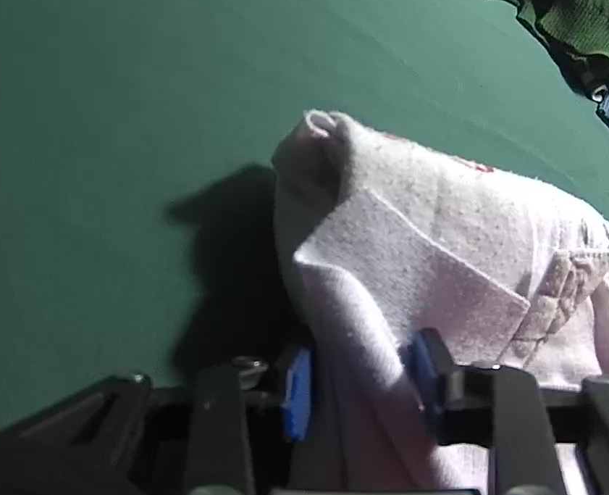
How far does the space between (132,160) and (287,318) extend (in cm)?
7.5

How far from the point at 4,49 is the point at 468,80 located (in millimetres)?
270

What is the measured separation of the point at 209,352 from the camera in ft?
0.533

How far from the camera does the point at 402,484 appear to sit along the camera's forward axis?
0.126 meters

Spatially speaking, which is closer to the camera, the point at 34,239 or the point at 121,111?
the point at 34,239

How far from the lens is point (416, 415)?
12.6 cm

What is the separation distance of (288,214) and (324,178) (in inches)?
0.64

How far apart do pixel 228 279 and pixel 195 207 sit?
0.090 ft

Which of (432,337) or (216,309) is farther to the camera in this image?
(216,309)

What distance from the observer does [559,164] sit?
1.106ft

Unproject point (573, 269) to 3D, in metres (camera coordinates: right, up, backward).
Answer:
(0.100, -0.010, -0.185)

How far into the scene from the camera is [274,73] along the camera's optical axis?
23.2 centimetres

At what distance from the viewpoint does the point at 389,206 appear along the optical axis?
158 millimetres

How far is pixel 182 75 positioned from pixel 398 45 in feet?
0.480

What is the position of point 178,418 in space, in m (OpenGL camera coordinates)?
(-0.024, -0.032, -0.096)

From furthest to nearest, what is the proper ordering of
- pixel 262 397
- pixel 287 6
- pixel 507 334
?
pixel 287 6, pixel 507 334, pixel 262 397

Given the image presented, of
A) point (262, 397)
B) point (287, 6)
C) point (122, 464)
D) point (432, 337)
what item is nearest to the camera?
point (122, 464)

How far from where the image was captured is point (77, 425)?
8.3 centimetres

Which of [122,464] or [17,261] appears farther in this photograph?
[17,261]

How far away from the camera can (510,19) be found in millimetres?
416

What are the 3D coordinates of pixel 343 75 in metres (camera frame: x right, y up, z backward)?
(0.018, 0.084, -0.256)

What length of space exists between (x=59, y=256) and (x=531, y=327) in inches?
6.10

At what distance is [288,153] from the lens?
0.554ft
